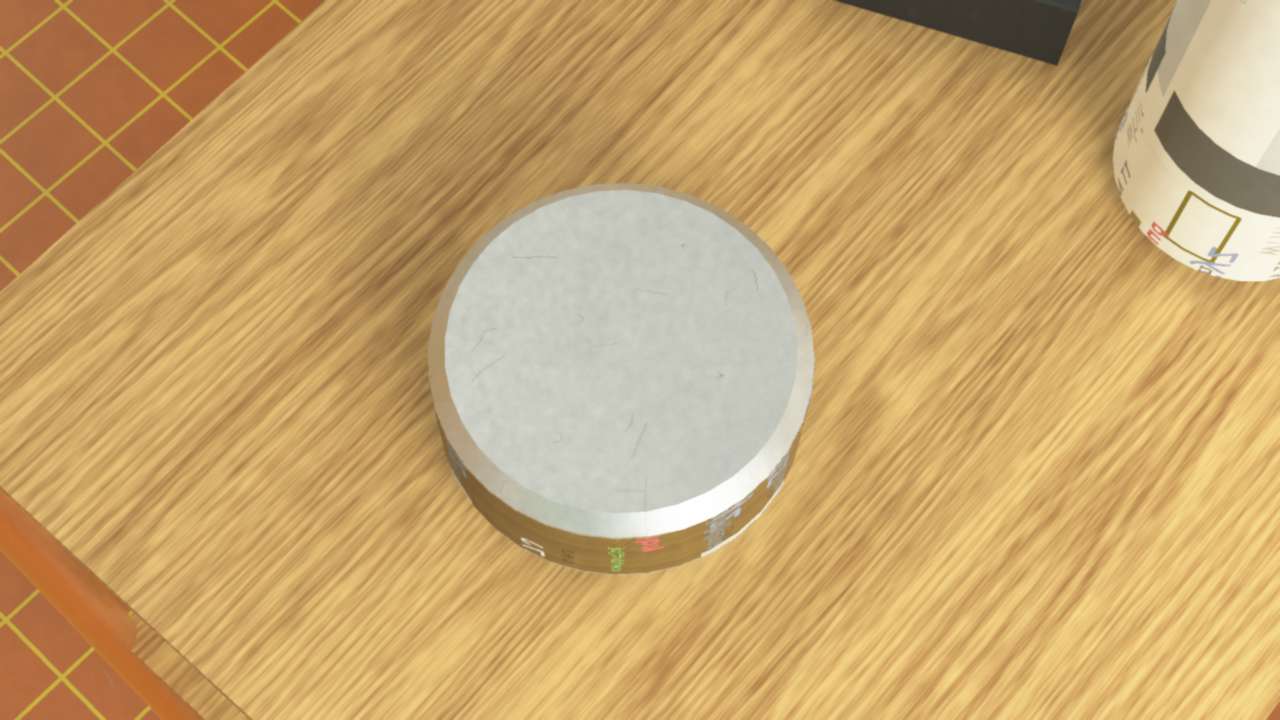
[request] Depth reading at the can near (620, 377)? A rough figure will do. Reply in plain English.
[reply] Somewhere near 42 cm.
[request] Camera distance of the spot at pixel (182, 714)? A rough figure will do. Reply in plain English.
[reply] Maybe 74 cm.
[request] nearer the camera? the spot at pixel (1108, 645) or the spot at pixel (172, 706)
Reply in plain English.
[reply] the spot at pixel (1108, 645)
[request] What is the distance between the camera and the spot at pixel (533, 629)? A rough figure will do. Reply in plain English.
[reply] Its depth is about 43 cm.
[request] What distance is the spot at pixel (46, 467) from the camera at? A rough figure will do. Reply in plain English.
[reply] That's 45 cm.
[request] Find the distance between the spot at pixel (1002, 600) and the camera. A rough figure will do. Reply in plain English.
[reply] About 44 cm from the camera.
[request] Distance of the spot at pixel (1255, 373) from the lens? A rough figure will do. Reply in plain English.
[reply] Estimated at 46 cm.
